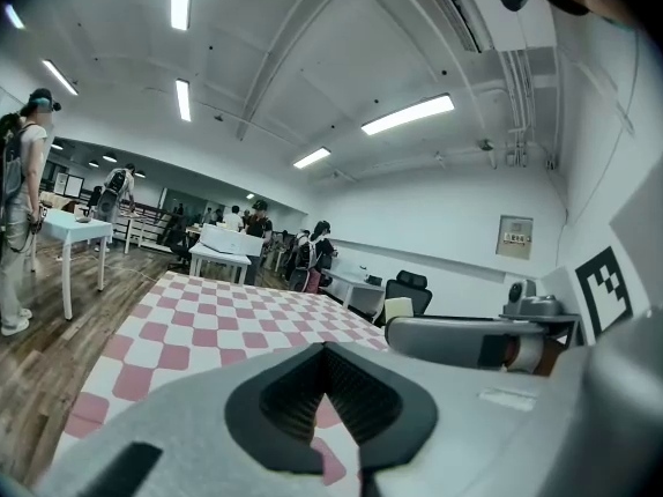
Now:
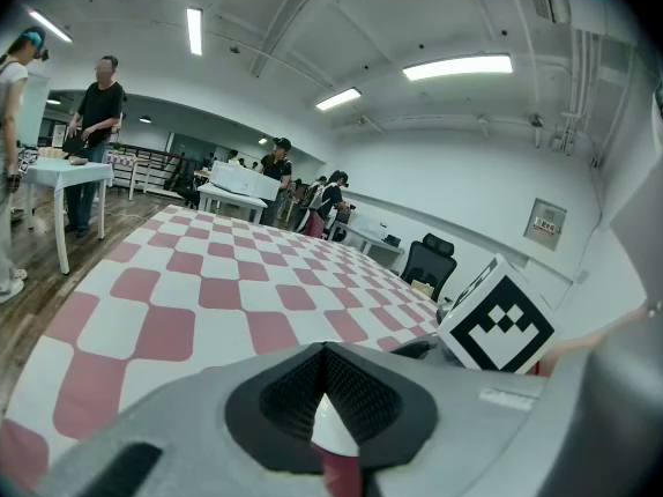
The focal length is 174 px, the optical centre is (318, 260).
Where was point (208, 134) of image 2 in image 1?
[199, 190]
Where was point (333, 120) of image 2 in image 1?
[310, 176]
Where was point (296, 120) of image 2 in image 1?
[277, 178]
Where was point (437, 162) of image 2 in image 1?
[405, 202]
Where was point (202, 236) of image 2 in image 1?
[194, 298]
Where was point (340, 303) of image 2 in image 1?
[289, 343]
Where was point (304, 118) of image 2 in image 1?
[284, 175]
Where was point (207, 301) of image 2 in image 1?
[197, 342]
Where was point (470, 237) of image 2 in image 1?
[444, 265]
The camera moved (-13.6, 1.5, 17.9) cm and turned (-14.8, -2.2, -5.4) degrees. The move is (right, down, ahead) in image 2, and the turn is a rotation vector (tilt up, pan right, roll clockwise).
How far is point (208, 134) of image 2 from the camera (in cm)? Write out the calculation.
Match in image 1: (199, 190)
Lens distortion: too large to triangulate
Depth by eye ≈ 394.0 cm
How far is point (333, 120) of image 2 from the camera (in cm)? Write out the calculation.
Match in image 1: (310, 176)
Lens distortion: too large to triangulate
Depth by eye ≈ 403.3 cm
